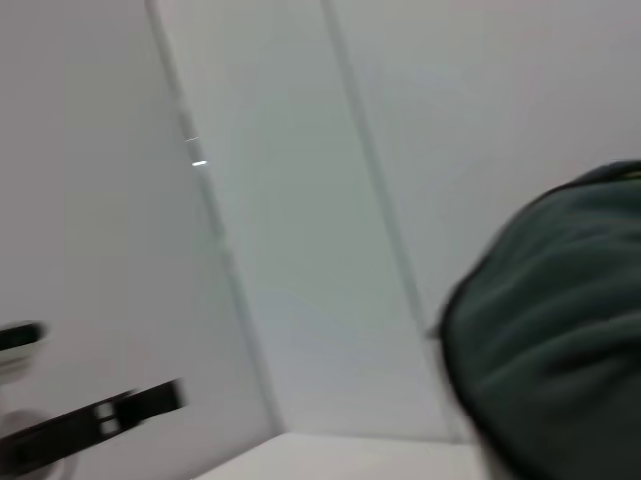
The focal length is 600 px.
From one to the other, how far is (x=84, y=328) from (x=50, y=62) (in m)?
0.401

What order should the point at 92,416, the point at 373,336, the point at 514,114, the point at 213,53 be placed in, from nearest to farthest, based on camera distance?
the point at 92,416, the point at 514,114, the point at 373,336, the point at 213,53

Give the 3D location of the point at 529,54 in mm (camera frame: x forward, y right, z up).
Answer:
(556, 183, 170)

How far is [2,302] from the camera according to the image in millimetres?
816

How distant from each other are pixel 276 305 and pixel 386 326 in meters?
0.237

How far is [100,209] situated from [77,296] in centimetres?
13.6

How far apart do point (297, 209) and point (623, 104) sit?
46.7cm

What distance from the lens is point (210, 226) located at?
3.333 ft

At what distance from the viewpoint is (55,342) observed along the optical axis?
0.844m

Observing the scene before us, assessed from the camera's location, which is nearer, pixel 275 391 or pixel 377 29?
pixel 377 29

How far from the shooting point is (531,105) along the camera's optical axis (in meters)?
0.563

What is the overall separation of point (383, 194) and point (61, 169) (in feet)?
1.602

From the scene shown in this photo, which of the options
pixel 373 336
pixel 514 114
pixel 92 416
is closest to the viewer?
pixel 92 416

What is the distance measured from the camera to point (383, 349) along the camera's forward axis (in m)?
0.780

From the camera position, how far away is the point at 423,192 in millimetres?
682

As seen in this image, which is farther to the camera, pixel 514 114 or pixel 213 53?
pixel 213 53

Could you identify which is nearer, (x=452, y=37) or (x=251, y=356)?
(x=452, y=37)

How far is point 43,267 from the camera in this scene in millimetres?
855

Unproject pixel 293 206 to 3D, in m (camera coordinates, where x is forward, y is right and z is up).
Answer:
(0.870, -0.048, 0.050)

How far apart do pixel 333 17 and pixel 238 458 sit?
63.9 centimetres

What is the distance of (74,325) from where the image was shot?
863mm

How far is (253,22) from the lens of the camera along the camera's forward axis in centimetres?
85.9

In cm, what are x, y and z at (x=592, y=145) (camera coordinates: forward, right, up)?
(52.5, 22.8, 8.3)
